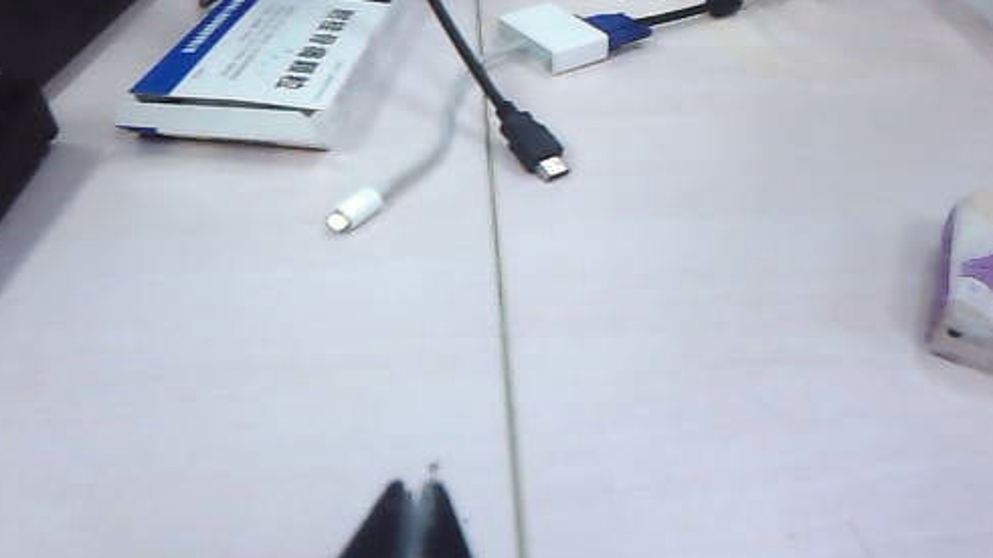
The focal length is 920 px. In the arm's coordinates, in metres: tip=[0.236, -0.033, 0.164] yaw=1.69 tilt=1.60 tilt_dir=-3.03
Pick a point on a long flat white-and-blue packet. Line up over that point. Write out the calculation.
Long flat white-and-blue packet: pixel (267, 53)
Going straight down, the gripper lands: below the image
Offset right in the image ≈ -0.114 m
Offset up in the image ≈ 0.367 m
Image right, in the arm's axes = (cos(yaw), sin(yaw)) = (cos(1.69), sin(1.69)) = (-0.119, 0.993)
Image up, in the arm's axes = (-sin(yaw), cos(yaw)) = (-0.993, -0.119)
Move = offset right × image right + offset up × image up = -0.114 × (-0.119, 0.993) + 0.367 × (-0.993, -0.119) = (-0.351, -0.157) m
Target = tip + move = (0.236, -0.033) + (-0.351, -0.157) = (-0.115, -0.190) m
Length of the move = √((-0.351)² + (-0.157)²) = 0.385 m
Lined up already (within 0.02 m)? 0.385 ≥ 0.02, so no
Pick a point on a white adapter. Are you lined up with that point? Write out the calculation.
White adapter: pixel (553, 35)
Going straight down, the gripper lands: below the image
Offset right in the image ≈ 0.033 m
Offset up in the image ≈ 0.420 m
Image right, in the arm's axes = (cos(yaw), sin(yaw)) = (cos(1.69), sin(1.69)) = (-0.119, 0.993)
Image up, in the arm's axes = (-sin(yaw), cos(yaw)) = (-0.993, -0.119)
Move = offset right × image right + offset up × image up = 0.033 × (-0.119, 0.993) + 0.420 × (-0.993, -0.119) = (-0.421, -0.017) m
Target = tip + move = (0.236, -0.033) + (-0.421, -0.017) = (-0.185, -0.050) m
Length of the move = √((-0.421)² + (-0.017)²) = 0.421 m
Lined up (within 0.02 m)? 0.421 ≥ 0.02, so no
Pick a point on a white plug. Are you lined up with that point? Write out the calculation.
White plug: pixel (350, 207)
Going straight down, the gripper lands: below the image
Offset right in the image ≈ -0.058 m
Offset up in the image ≈ 0.259 m
Image right, in the arm's axes = (cos(yaw), sin(yaw)) = (cos(1.69), sin(1.69)) = (-0.119, 0.993)
Image up, in the arm's axes = (-sin(yaw), cos(yaw)) = (-0.993, -0.119)
Move = offset right × image right + offset up × image up = -0.058 × (-0.119, 0.993) + 0.259 × (-0.993, -0.119) = (-0.250, -0.088) m
Target = tip + move = (0.236, -0.033) + (-0.250, -0.088) = (-0.014, -0.121) m
Length of the move = √((-0.250)² + (-0.088)²) = 0.265 m
Lined up (within 0.02 m)? 0.265 ≥ 0.02, so no
